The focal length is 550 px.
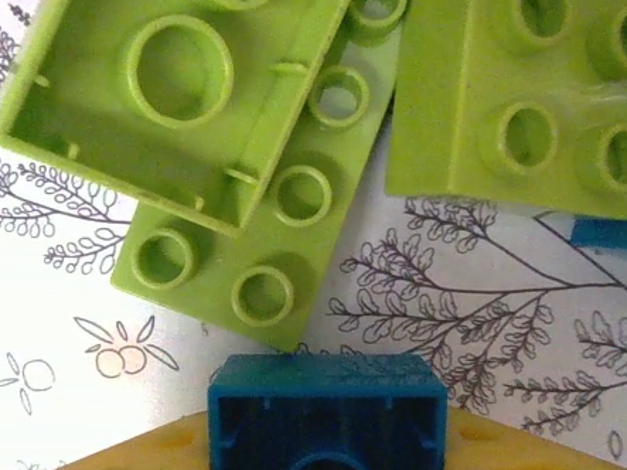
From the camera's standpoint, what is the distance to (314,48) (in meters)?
0.07

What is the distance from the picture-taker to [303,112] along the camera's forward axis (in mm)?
83

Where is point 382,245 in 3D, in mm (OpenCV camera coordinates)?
(12, 2, 97)

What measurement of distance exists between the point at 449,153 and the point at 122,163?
40 mm

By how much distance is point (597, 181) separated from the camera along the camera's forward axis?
0.07m

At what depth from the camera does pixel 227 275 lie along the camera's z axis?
85 millimetres

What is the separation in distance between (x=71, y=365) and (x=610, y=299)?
0.10 m

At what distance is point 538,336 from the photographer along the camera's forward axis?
0.10m

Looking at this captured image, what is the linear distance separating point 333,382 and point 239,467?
1.9 cm

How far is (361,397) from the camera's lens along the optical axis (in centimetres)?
7.1

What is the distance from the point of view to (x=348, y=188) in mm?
86

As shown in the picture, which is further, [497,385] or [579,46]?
[497,385]

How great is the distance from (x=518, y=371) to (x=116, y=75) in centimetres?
8.0

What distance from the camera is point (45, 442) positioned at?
0.10 meters

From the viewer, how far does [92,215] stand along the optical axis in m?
0.10

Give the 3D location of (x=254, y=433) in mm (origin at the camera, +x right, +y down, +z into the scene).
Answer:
(-8, 28, 78)

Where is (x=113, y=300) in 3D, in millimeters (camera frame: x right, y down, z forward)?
(-35, 11, 96)

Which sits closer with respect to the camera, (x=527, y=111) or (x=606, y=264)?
(x=527, y=111)

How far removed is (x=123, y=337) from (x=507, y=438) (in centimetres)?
6.4

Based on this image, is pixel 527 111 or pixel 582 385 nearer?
pixel 527 111

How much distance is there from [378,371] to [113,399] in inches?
1.89
